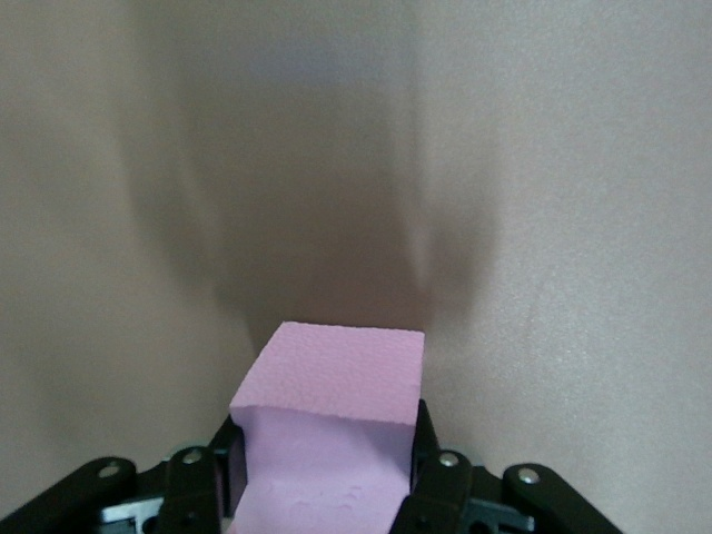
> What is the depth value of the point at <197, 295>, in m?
The camera is 0.188 m from the point at <197, 295>.
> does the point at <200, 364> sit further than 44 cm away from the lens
No.
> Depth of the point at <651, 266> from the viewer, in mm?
About 150 mm from the camera.
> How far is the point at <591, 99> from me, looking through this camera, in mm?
Depth: 139 mm.
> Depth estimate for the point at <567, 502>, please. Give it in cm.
Estimated at 9.7 cm.
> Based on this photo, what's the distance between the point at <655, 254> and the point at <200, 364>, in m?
Approximately 0.190 m.
